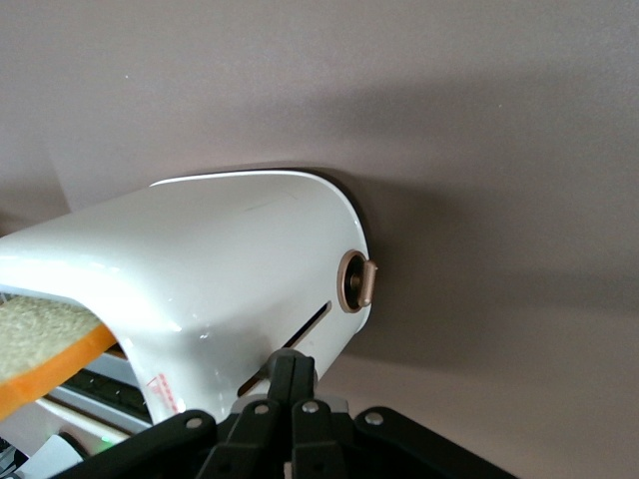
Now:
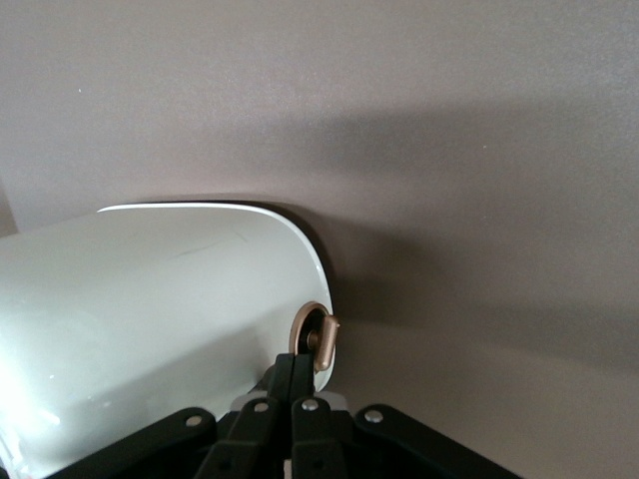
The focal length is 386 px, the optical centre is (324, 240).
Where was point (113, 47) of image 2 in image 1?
[157, 34]
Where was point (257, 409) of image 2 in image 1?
on the gripper
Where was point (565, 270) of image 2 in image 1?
[572, 210]
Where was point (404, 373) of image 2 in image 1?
[433, 311]
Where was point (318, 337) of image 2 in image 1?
[359, 279]
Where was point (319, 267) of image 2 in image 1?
[356, 221]
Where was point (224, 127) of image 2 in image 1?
[264, 102]
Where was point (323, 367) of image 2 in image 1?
[365, 303]
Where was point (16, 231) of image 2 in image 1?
[69, 211]
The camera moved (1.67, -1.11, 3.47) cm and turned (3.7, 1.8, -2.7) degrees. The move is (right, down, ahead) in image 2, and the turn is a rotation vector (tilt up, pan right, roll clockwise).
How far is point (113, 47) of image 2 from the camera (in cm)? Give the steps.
In image 1: (157, 34)
Lens distortion: small
With the camera's turn undone = (157, 34) rotated by (-3.7, -1.8, 2.7) degrees = (157, 55)
Shift in x = 157 - 113 = 44 px
Pixels from centre = 157 - 324 = -167 px
Depth = (focal length × move right - pixels from centre × move ahead) / shift = (386 × 1.67 - (-167) × 3.47) / 44 = (644.62 - (-579.49)) / 44 = 1224.11 / 44 = 27.8 cm
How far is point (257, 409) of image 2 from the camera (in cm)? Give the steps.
In image 1: it moves with the camera, so can't triangulate
Estimated depth ≈ 11.2 cm
